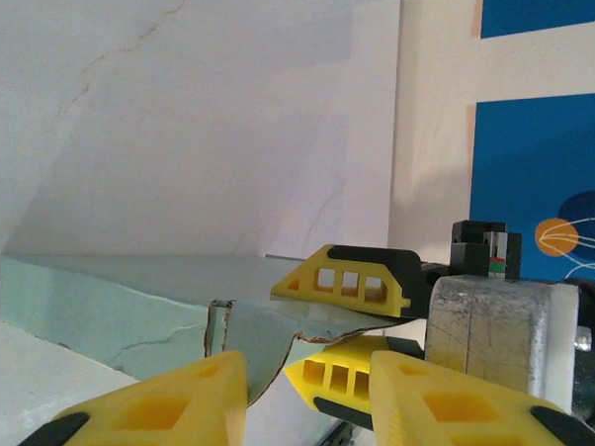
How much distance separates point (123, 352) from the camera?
12.9 cm

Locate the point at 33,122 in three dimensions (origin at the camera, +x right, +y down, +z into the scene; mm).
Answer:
(-126, -48, 185)

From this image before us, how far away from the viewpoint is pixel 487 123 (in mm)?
670

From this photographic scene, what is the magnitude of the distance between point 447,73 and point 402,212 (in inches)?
10.39

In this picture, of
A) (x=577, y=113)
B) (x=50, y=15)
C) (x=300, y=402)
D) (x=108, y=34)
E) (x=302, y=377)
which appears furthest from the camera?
(x=577, y=113)

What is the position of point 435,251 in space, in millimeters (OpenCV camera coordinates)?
(256, 53, 717)

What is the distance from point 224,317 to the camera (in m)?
0.11

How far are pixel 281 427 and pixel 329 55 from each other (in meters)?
0.41

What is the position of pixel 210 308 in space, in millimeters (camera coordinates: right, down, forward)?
(-25, 24, 110)

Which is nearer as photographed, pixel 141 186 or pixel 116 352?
pixel 116 352

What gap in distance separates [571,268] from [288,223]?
507 mm

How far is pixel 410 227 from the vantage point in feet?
2.42

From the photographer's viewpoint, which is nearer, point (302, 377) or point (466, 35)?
point (302, 377)

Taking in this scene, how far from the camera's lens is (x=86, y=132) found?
0.681 ft

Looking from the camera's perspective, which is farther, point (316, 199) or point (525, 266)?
point (525, 266)

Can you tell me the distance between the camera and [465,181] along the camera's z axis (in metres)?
0.69

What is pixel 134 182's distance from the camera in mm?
236

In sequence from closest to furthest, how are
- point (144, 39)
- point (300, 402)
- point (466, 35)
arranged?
1. point (144, 39)
2. point (300, 402)
3. point (466, 35)

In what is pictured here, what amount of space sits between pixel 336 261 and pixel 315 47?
32.9cm

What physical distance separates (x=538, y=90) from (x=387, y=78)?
0.820 ft

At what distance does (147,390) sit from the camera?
2.84 inches

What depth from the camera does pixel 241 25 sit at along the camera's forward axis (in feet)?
1.02

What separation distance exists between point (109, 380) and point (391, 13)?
0.66 m
